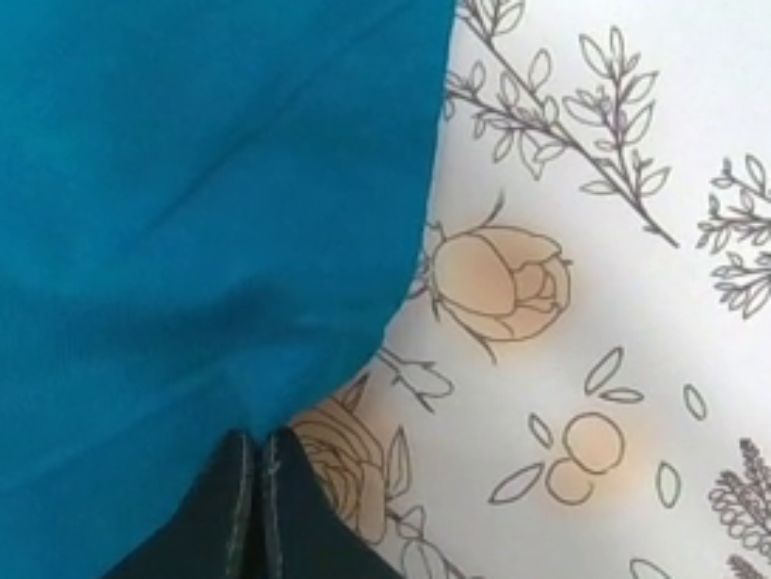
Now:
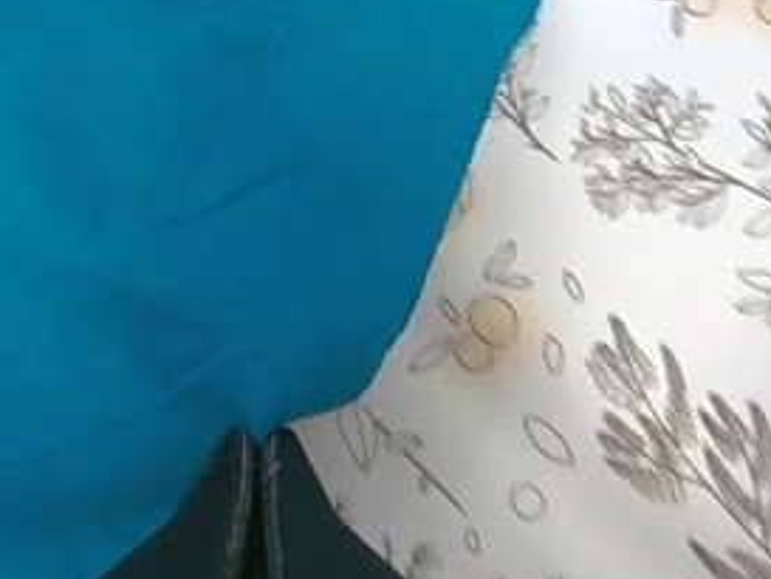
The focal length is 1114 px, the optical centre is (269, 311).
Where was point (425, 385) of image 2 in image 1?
[509, 520]
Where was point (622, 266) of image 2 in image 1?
[756, 378]
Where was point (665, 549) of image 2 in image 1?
out of view
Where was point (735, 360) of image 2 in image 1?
out of view
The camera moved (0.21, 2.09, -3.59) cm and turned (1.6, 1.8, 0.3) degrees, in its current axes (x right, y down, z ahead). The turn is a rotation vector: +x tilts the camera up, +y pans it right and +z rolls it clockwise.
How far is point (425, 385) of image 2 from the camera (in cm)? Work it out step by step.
In image 1: (509, 520)
Lens distortion: small
With the camera's turn undone = (509, 520) rotated by (-1.6, -1.8, -0.3) degrees = (475, 550)
Parallax in y = 550 - 385 = 165 px
Pixels from centre = 550 - 311 = 239 px
Depth = (focal length * move down - pixels from centre * move ahead) / parallax = (1114 * 2.09 - 239 * (-3.59)) / 165 = (2328.26 - (-858.01)) / 165 = 3186.27 / 165 = 19.3 cm
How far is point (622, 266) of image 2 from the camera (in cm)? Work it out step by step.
In image 1: (756, 378)
Lens distortion: small
With the camera's turn undone = (756, 378) rotated by (-1.6, -1.8, -0.3) degrees = (716, 406)
Parallax in y = 406 - 266 = 140 px
Pixels from centre = 406 - 311 = 95 px
Depth = (focal length * move down - pixels from centre * move ahead) / parallax = (1114 * 2.09 - 95 * (-3.59)) / 140 = (2328.26 - (-341.05)) / 140 = 2669.31 / 140 = 19.1 cm
